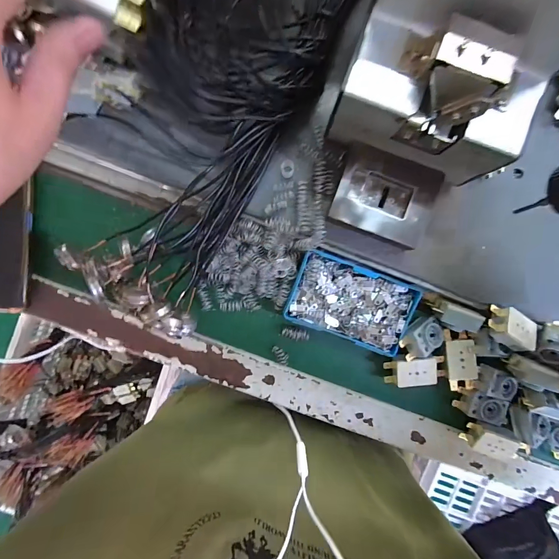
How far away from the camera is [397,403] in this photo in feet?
1.10

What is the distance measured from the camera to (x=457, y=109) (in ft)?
0.68

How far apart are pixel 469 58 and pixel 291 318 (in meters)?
0.23

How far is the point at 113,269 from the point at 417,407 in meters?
0.33

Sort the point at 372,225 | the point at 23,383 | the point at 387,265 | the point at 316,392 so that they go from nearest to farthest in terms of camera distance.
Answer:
the point at 372,225
the point at 387,265
the point at 316,392
the point at 23,383

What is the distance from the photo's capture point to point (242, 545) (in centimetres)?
21.4

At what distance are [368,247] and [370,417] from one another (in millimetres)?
177

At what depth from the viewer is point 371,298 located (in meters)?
0.31

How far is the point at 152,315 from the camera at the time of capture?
0.26m

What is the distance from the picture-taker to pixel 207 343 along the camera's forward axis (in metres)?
0.33

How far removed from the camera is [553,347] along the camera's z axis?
0.29m

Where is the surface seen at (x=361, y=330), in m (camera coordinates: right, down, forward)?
(0.079, 0.049, 0.311)

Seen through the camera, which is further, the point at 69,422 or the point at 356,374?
the point at 69,422

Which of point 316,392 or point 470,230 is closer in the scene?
point 470,230

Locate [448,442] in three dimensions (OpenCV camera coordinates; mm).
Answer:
(174, 168, 334)

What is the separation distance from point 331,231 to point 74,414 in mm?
743

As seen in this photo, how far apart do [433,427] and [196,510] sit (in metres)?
0.24

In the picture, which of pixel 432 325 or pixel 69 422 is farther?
pixel 69 422

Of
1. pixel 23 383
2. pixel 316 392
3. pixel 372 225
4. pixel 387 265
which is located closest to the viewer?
pixel 372 225

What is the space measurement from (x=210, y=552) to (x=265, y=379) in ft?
0.48

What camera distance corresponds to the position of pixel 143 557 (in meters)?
0.19

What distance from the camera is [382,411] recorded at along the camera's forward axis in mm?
333

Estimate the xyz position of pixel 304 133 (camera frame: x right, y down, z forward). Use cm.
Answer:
(2.2, -13.1, 29.0)
